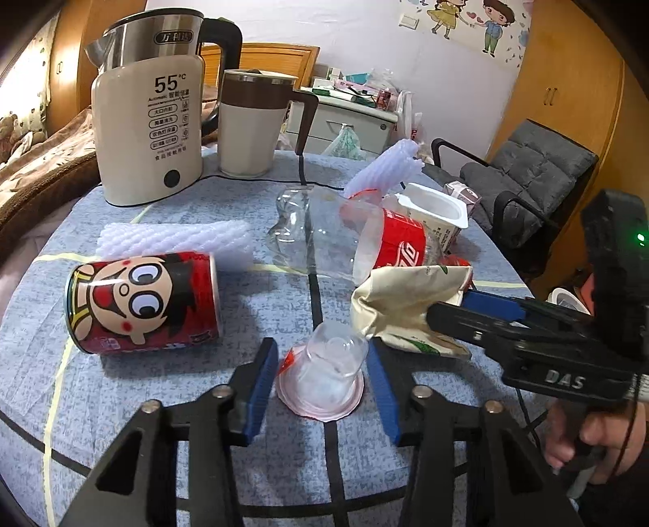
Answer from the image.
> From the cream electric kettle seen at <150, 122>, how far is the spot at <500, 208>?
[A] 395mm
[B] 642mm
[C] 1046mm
B
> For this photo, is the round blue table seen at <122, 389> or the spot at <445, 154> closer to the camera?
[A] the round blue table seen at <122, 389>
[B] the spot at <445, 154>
A
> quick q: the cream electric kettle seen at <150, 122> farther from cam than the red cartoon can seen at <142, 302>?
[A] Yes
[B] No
A
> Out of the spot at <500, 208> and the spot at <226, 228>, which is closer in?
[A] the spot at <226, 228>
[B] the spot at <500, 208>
A
